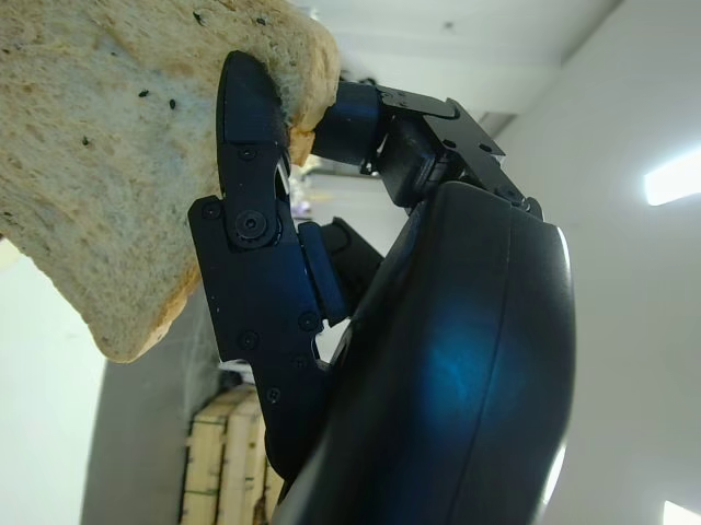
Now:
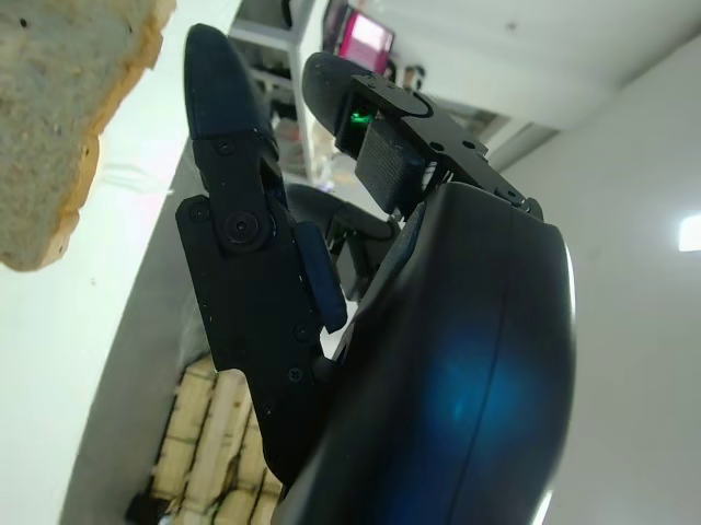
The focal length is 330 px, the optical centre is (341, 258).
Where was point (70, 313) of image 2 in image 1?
[45, 372]
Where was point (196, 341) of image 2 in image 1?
[201, 387]
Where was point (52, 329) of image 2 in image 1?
[28, 391]
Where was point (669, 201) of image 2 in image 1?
[630, 161]
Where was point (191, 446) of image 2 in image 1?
[212, 498]
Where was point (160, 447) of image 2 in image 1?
[181, 505]
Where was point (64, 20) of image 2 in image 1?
moved
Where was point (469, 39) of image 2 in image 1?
[411, 46]
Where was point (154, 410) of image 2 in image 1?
[168, 467]
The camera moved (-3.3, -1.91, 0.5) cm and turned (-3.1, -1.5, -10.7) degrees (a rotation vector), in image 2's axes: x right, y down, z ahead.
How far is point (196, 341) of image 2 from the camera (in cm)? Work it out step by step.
Same point in image 1: (201, 387)
Lens distortion: small
Without the rotation = (201, 387) rotated by (3.1, 1.5, 10.7) degrees = (194, 339)
Disparity in x = 194 - 196 = -2 px, too small to triangulate
Depth ≈ 287.7 cm
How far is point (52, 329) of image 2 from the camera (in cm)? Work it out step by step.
Same point in image 1: (28, 391)
Lens distortion: too large to triangulate
Depth ≈ 38.8 cm
